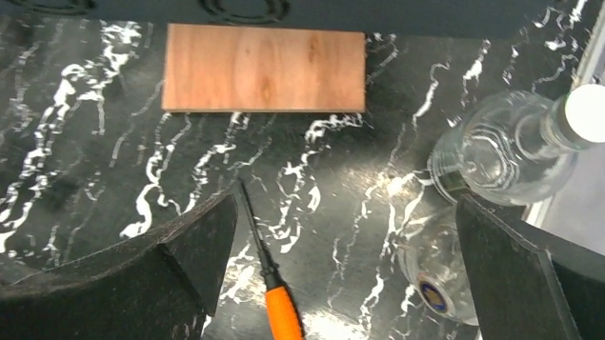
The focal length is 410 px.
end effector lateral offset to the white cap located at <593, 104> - Right 13 cm.
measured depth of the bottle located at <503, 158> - 31 cm.
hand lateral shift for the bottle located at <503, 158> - Right 12 cm.
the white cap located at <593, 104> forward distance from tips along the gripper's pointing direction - 8 cm.
